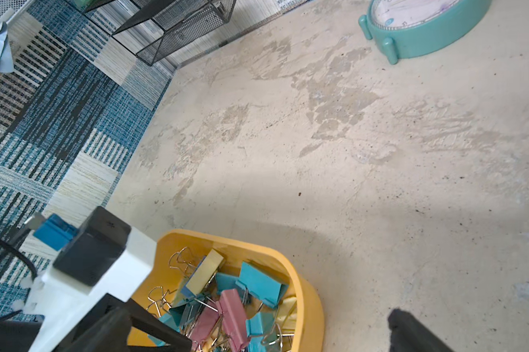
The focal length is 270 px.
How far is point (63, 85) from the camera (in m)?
0.699
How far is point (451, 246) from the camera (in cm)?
22.0
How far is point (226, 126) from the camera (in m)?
0.522
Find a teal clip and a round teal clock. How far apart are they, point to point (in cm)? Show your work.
Teal clip: pixel (256, 281), depth ≈ 28.5 cm
Round teal clock: pixel (430, 4), depth ≈ 30.6 cm
Gap across the image ≈ 34.7 cm
Depth gap = 30.6 - 28.5 = 2.1 cm
Total distance = √(gap across the image² + depth gap²) = √(34.7² + 2.1²) = 34.8 cm
